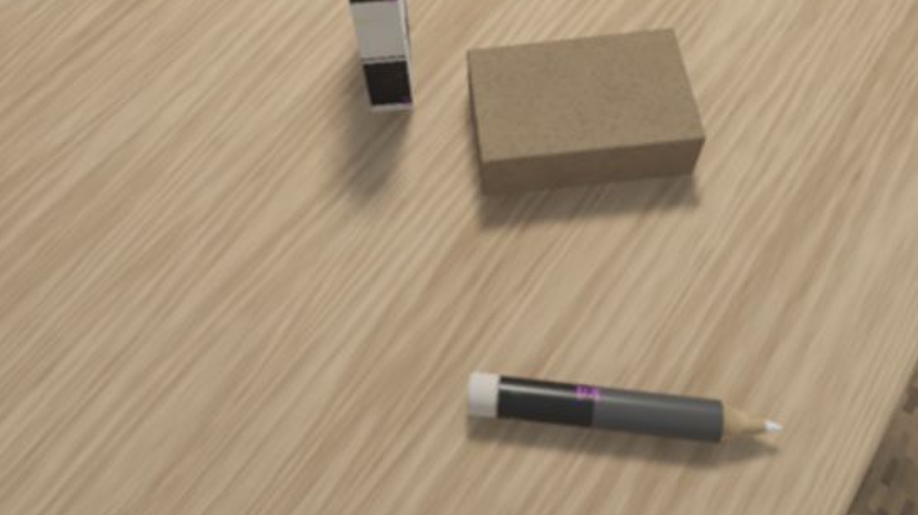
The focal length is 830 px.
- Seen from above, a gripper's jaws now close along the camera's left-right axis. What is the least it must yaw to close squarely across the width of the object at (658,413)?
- 79 degrees.
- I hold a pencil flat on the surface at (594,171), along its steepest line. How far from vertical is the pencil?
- 0 degrees.
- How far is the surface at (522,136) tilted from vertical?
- 90 degrees.
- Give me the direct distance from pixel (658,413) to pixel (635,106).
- 13.5 cm.
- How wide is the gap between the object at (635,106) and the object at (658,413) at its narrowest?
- 8.8 cm.
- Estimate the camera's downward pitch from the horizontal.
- 64 degrees.
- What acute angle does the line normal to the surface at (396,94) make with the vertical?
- 90 degrees.
